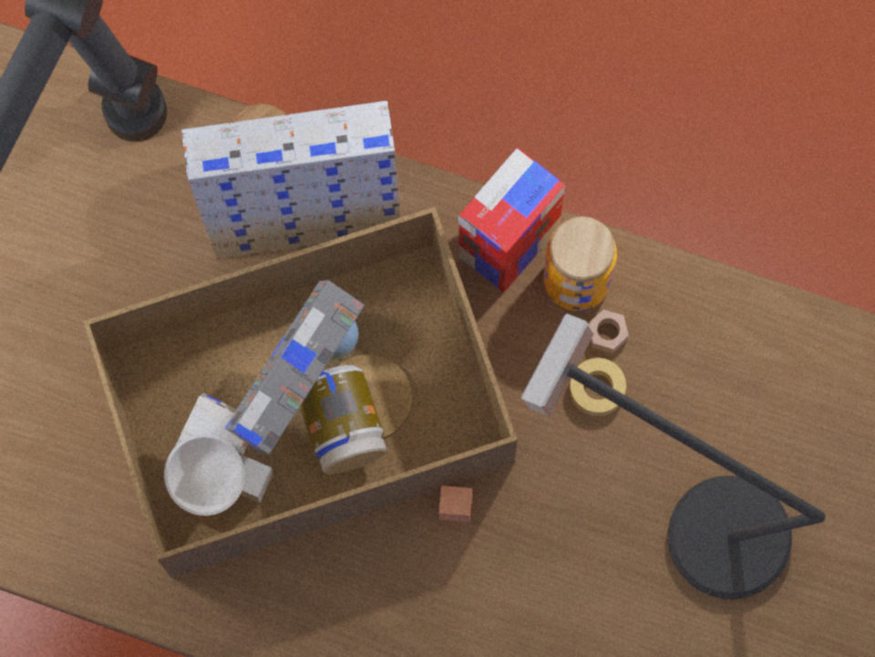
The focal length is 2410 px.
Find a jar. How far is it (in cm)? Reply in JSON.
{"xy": [343, 421], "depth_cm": 247.9}
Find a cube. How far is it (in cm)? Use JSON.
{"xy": [255, 479], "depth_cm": 251.1}
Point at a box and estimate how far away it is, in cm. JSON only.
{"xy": [510, 220], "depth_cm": 245.8}
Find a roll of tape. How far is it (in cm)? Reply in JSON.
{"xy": [597, 370], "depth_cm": 255.5}
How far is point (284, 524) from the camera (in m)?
2.450
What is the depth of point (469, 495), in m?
2.503
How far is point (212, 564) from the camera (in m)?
2.526
